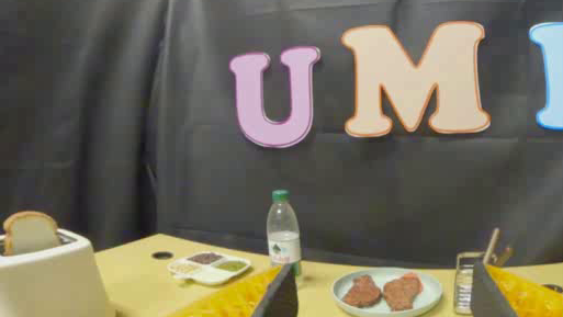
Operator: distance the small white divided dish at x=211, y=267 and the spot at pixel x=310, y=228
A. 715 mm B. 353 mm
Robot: B
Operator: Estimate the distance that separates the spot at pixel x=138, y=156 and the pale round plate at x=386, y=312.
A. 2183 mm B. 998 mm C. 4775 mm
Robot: B
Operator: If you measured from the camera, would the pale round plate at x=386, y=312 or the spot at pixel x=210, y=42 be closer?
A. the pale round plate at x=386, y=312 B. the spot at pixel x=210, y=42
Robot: A
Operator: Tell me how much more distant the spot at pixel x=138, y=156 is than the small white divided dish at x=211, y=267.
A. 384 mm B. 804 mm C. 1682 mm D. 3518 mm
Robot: A
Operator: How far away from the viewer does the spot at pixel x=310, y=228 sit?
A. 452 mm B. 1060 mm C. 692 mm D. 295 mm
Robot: B
